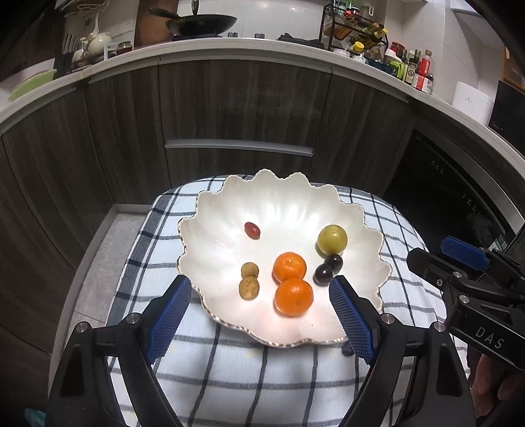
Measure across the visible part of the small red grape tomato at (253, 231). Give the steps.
True size ≈ 3.1 cm
Endpoints: (245, 223), (259, 237)
Size in the image = sqrt((259 - 245)^2 + (237 - 223)^2) = 20 px
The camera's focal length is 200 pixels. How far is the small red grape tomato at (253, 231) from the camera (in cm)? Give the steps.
Depth = focal length * true size / size in the image = 200 * 3.1 / 20 = 31.0 cm
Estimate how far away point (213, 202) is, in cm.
29.3
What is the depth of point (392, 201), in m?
0.759
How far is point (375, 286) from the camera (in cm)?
21.9
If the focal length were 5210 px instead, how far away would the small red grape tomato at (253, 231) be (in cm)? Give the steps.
Depth = focal length * true size / size in the image = 5210 * 3.1 / 20 = 807.5 cm
